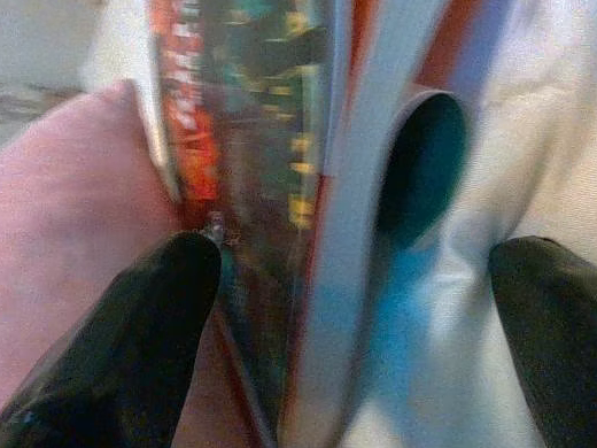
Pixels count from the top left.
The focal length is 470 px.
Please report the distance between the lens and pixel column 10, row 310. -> The camera is 0.131 metres from pixel column 10, row 310.
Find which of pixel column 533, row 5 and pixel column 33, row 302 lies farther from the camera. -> Pixel column 33, row 302, by depth.
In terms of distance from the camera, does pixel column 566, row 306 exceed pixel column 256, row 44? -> no
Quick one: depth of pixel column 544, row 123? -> Looks like 0.089 metres.
